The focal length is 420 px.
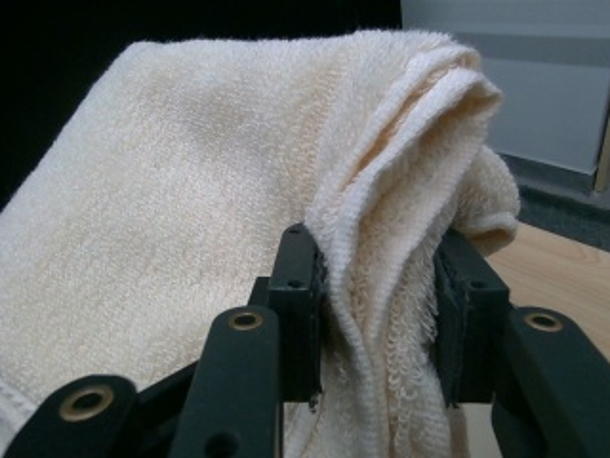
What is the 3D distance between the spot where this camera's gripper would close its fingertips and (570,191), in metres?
1.471

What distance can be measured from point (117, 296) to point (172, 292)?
17mm

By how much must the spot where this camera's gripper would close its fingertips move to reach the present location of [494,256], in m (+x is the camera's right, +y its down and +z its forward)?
(0.175, 0.019, 0.293)

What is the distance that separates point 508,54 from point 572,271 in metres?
1.077

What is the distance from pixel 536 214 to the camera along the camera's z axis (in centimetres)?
132.2

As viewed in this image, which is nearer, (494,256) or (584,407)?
(584,407)

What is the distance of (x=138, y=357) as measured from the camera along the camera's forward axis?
4.38 inches

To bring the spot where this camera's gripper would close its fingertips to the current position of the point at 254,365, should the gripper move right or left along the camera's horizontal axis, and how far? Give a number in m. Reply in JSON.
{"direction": "left", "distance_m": 0.023}

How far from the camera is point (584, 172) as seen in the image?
49.82 inches

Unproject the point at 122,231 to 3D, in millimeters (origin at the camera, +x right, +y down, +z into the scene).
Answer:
(-55, 1, 130)

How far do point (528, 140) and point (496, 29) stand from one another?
1.214 ft

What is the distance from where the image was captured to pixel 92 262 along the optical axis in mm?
128

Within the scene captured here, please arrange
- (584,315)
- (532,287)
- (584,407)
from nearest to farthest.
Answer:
(584,407), (584,315), (532,287)

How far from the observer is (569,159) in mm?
1275

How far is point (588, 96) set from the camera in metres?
1.129

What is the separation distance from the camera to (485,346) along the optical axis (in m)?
0.074

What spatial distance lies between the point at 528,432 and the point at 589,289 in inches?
14.14

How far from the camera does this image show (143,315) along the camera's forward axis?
118mm

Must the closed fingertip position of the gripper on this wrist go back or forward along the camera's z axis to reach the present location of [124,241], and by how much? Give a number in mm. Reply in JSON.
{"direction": "forward", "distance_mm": 18}

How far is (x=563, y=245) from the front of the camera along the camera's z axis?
39.5 centimetres

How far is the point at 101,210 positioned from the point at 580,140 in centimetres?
143.8

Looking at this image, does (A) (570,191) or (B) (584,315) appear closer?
(B) (584,315)

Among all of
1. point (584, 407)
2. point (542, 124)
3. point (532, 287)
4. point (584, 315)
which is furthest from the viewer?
point (542, 124)

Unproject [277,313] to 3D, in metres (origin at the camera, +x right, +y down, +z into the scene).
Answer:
(-0.005, 0.015, 0.074)

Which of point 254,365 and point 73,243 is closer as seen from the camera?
point 254,365

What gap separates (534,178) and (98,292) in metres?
1.538

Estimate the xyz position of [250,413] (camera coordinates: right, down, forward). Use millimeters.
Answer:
(-6, 22, 50)
